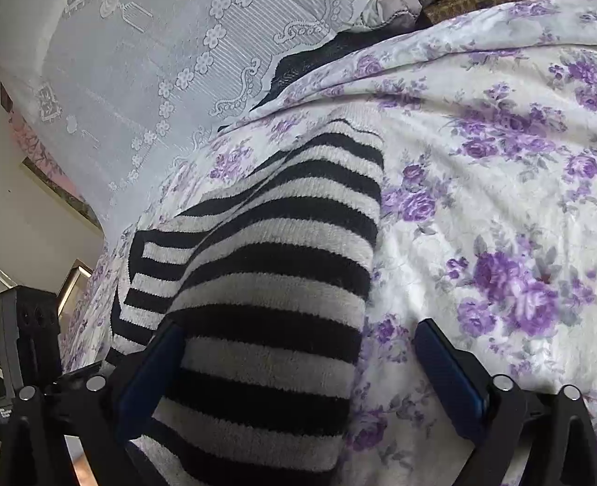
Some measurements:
Question: Judging from the image, how far is the spot at pixel (405, 48) from the purple-flowered bedspread at (521, 187)? If something is missing from the image, reply 'NOT_FOUND'.
Answer: 15.9 cm

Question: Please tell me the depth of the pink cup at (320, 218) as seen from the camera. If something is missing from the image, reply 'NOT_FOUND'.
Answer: NOT_FOUND

Question: From this vantage point, how far off is the spot at pixel (461, 339)?
Answer: 8.4 cm

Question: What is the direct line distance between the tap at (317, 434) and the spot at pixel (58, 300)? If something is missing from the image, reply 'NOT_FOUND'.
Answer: NOT_FOUND

